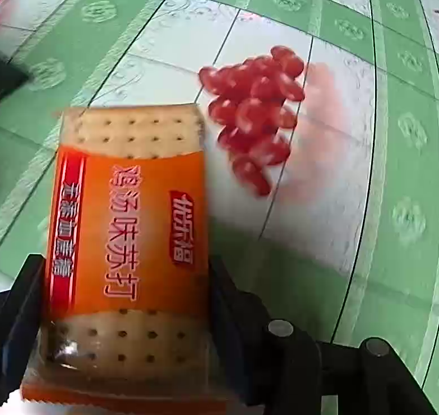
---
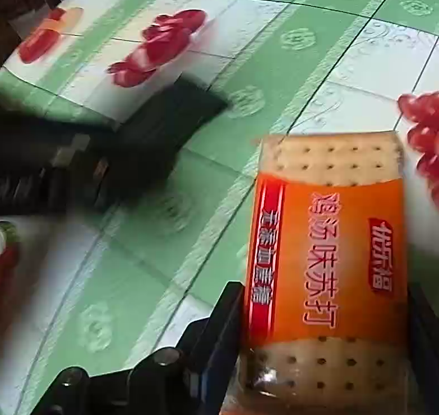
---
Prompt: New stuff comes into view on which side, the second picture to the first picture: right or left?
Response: right

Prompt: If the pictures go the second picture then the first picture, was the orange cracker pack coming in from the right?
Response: yes

